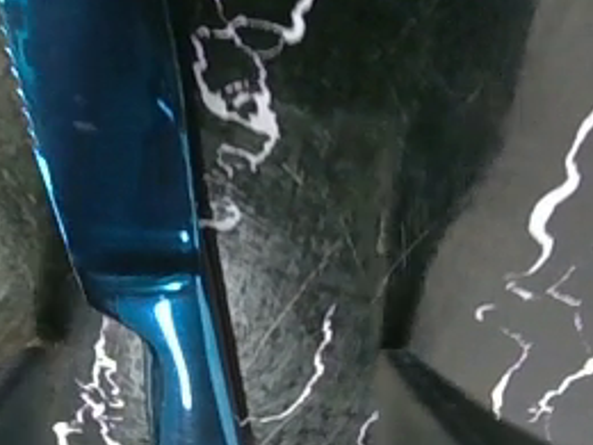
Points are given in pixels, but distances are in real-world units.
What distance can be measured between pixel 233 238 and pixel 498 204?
3.7 centimetres

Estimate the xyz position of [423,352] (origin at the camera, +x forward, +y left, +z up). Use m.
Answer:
(0.148, -0.020, -0.021)

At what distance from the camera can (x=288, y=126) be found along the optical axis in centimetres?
11.5

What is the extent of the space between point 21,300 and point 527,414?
0.09 meters

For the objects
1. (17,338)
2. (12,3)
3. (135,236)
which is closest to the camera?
(12,3)

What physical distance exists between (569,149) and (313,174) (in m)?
0.03

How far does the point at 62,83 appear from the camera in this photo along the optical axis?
0.10 meters

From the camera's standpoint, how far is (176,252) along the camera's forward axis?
4.94 inches

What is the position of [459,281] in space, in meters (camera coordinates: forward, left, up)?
(0.136, -0.024, -0.009)

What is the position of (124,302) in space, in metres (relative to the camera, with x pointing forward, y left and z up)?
(0.132, 0.026, -0.012)

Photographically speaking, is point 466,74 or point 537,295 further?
point 537,295

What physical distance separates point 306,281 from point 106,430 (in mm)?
58

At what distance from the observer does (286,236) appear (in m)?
0.13

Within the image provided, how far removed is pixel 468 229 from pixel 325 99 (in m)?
0.03

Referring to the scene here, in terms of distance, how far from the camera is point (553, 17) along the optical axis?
104mm

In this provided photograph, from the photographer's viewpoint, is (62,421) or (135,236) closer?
(135,236)

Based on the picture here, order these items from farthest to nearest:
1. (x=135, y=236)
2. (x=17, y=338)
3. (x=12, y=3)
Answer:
(x=17, y=338), (x=135, y=236), (x=12, y=3)

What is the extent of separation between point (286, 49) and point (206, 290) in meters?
0.04

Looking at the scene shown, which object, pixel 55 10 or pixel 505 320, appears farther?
pixel 505 320

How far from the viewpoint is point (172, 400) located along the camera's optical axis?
5.96 inches

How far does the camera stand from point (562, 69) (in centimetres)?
10.9

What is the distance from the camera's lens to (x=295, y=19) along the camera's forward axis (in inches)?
4.09

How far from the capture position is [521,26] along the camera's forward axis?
0.343 feet
